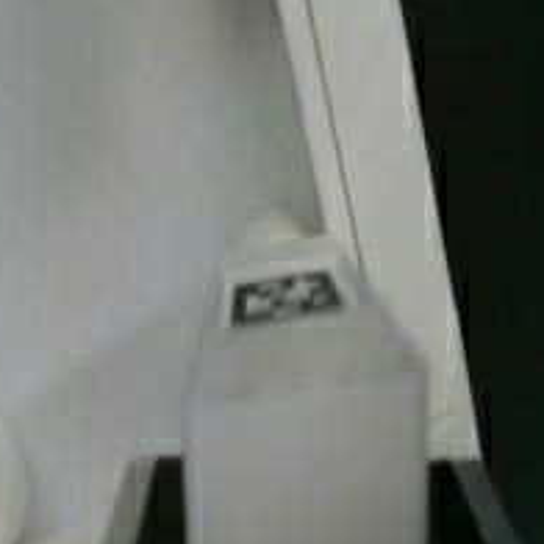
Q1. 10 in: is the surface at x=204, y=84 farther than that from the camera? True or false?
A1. False

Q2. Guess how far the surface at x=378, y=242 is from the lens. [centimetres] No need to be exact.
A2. 12 cm

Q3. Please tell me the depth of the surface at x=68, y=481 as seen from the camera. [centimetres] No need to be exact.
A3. 16 cm

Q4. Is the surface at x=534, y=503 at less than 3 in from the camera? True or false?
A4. False

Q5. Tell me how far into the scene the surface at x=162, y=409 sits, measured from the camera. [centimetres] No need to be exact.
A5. 16 cm

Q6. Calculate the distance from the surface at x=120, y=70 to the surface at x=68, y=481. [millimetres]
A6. 86 mm

